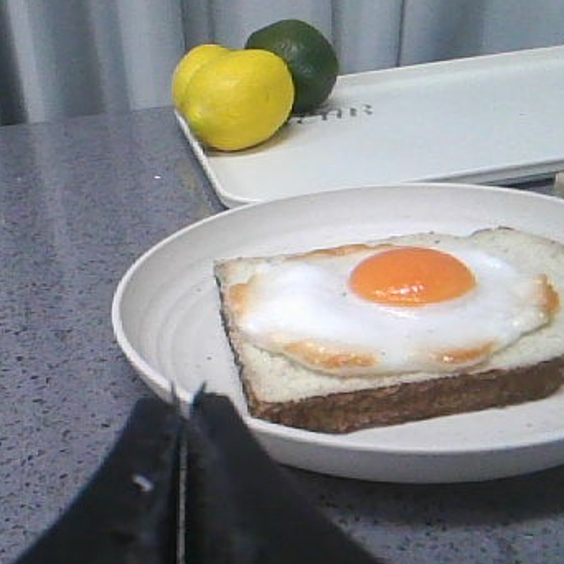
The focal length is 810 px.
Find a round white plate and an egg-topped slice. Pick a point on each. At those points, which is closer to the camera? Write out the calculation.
Round white plate: at (167, 304), depth ≈ 32.1 cm
Egg-topped slice: at (353, 309), depth ≈ 27.0 cm
Depths: 27.0 < 32.1
Answer: egg-topped slice
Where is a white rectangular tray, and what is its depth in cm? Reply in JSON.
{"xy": [530, 114], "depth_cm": 54.5}
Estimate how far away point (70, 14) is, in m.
0.693
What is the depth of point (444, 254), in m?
0.293
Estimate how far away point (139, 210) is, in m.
0.463
